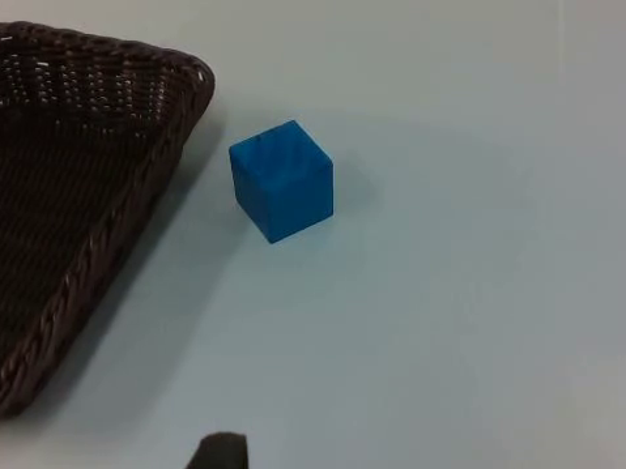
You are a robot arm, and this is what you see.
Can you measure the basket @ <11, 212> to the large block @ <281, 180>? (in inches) 7.2 inches
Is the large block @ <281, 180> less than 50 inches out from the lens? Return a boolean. true
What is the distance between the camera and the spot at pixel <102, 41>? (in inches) 21.6 inches
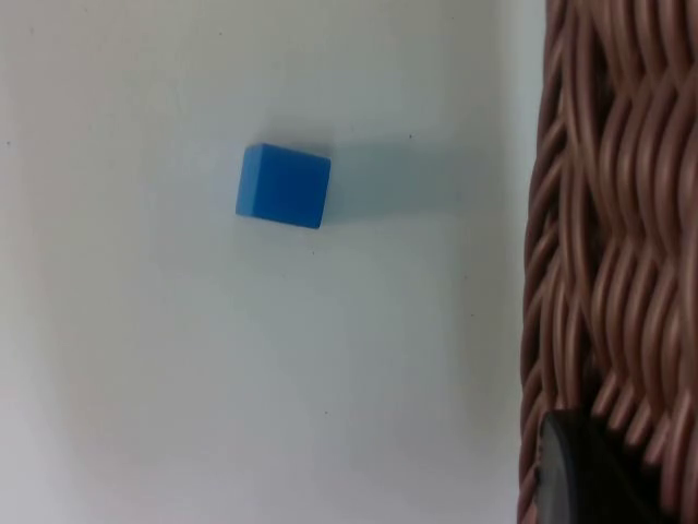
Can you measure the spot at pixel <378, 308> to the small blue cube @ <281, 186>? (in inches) 3.3 inches
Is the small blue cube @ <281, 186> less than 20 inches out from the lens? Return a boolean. true
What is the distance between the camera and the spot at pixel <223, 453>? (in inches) 11.5 inches
